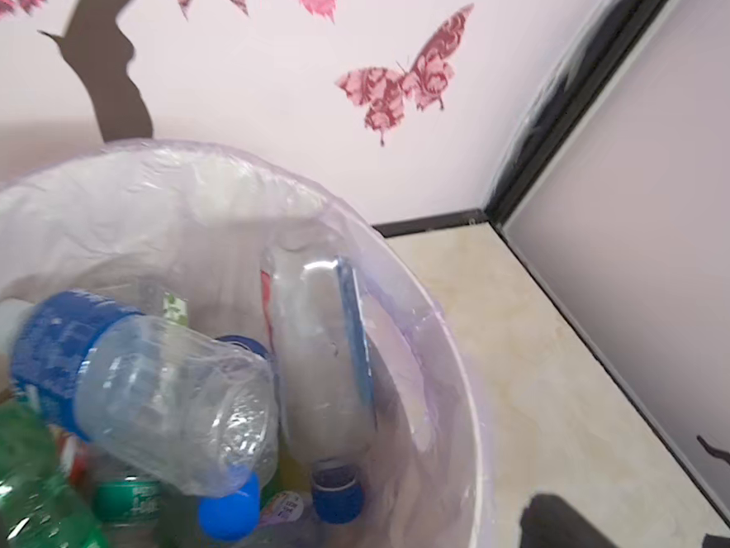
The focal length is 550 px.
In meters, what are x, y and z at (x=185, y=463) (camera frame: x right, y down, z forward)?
(-0.080, 0.077, 0.240)

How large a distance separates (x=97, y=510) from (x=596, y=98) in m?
0.77

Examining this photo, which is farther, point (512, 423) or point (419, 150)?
point (419, 150)

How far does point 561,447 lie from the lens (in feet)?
2.25

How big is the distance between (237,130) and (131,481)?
390 mm

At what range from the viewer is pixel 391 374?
1.087ft

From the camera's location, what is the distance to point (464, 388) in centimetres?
28.2

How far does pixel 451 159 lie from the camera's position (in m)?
0.83

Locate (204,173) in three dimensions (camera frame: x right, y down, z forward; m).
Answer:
(-0.096, -0.056, 0.315)

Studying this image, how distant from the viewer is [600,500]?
66.4 centimetres

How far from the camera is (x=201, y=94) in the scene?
530mm

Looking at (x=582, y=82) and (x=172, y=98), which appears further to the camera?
(x=582, y=82)

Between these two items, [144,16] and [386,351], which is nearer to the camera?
[386,351]

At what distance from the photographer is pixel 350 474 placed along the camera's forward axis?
342mm

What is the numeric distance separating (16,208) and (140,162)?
72mm

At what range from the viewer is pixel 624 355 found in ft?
2.80

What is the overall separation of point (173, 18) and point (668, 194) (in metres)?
0.63
